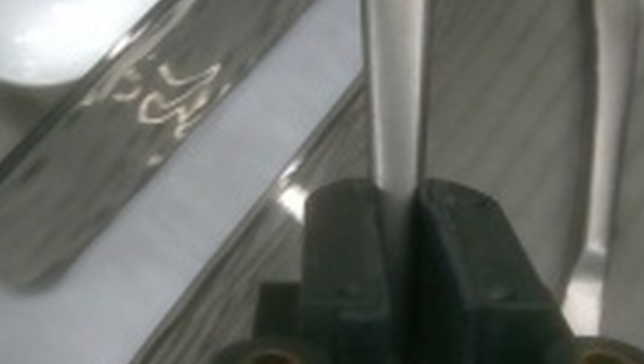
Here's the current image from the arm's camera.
Input: What distance is there between the spot at x=621, y=243 and the spot at x=113, y=12? Measure in metres. Reply in plain English.
Output: About 0.175m.
Input: What distance is the spot at x=523, y=201 from the camera at? Measure in metres. Reply in plain English.
Output: Maybe 0.242m.
Input: Please compute the straight-line distance between the spot at x=302, y=106 and the spot at x=344, y=229. Measure in metres. Reply in plain English.
Output: That's roughly 0.168m.
Input: How far does the spot at x=523, y=201 sit from the spot at x=215, y=320? Measure in metres. Reply in plain English.
Output: About 0.123m, straight-line.
Input: Say the depth of the spot at x=344, y=229. Measure in metres. Reply in plain English.
Output: About 0.083m.
Input: Need the camera-distance difference: the spot at x=113, y=12 minus the spot at x=215, y=320. Measure in metres. Reply in plain English.
Output: Roughly 0.080m.
